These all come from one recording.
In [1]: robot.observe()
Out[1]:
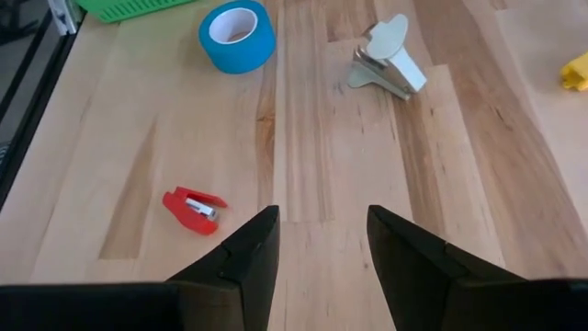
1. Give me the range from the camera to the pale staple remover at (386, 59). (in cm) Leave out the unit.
19.4
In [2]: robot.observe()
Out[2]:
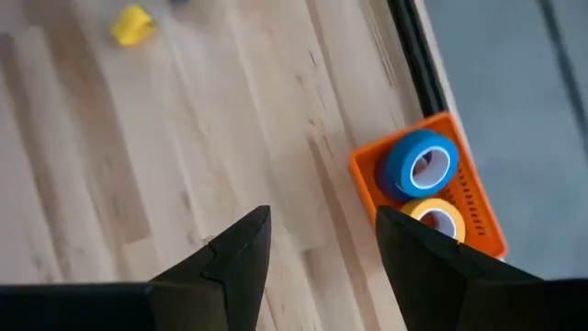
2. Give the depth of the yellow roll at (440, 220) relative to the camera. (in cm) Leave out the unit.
28.7
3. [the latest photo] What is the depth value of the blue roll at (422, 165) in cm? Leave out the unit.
28.2
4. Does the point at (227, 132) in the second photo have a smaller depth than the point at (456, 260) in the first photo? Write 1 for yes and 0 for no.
0
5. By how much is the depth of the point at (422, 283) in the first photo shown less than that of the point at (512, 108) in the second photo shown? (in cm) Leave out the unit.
115.3
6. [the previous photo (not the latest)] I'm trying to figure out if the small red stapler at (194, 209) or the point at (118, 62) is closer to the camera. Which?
small red stapler at (194, 209)
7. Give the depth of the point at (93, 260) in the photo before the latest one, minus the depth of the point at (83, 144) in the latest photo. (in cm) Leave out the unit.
-8.3
